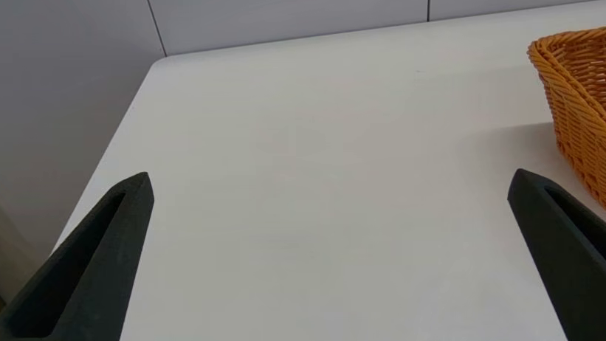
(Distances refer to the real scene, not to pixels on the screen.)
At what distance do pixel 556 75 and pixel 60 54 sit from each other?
2.272 feet

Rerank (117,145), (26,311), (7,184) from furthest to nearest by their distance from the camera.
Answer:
(7,184)
(117,145)
(26,311)

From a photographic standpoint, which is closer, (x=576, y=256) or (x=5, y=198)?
(x=576, y=256)

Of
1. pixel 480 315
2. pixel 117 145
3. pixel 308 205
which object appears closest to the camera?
pixel 480 315

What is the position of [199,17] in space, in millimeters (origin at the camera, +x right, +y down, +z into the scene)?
(-153, -225, 722)

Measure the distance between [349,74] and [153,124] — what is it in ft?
0.832

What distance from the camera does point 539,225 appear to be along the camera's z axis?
0.109 m

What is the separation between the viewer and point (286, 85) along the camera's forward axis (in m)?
0.619

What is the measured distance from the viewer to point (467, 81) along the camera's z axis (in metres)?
0.578

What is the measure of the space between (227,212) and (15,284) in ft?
3.126

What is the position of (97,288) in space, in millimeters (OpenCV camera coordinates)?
(-36, 21, 83)

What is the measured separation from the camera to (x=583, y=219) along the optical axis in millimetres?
100

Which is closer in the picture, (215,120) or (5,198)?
(215,120)

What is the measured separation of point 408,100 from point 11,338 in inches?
20.68

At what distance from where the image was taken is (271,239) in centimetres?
39.8

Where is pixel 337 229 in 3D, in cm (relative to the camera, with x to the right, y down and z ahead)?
(2.9, 5.0, 39.9)

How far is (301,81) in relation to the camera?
0.626 meters

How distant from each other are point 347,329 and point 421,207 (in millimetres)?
139

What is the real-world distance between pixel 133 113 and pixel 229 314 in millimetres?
359

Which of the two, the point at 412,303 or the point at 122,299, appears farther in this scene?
the point at 412,303

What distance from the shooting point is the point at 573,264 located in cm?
9.4

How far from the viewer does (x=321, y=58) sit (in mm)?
674

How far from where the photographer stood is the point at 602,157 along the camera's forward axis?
35.1cm
